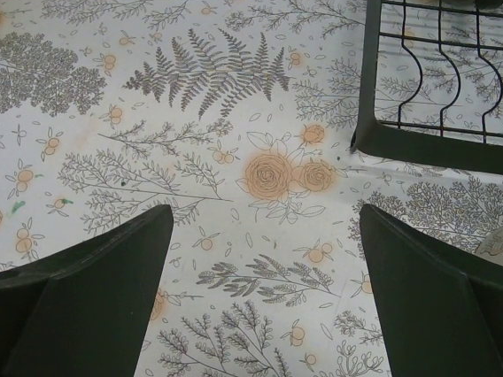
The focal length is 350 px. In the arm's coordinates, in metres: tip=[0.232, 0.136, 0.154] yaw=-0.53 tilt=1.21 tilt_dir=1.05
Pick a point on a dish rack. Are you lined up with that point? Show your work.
Dish rack: at (484, 120)
Going straight down, the gripper lands at: (269, 249)
Offset right in the picture ≈ 0.198 m
Offset up in the picture ≈ 0.117 m
Picture right, in the arm's axes = (cos(yaw), sin(yaw)) = (cos(-0.53), sin(-0.53)) = (0.863, -0.506)
Picture up, in the arm's axes = (-sin(yaw), cos(yaw)) = (0.506, 0.863)
Move = offset right · picture right + offset up · picture up = 0.198 · (0.863, -0.506) + 0.117 · (0.506, 0.863) = (0.230, 0.001) m
Goal = tip + move = (0.232, 0.136) + (0.230, 0.001) = (0.462, 0.137) m
Length of the move = √(0.230² + 0.001²) = 0.230 m
Lined up (within 0.02 m)? 0.230 ≥ 0.02, so no
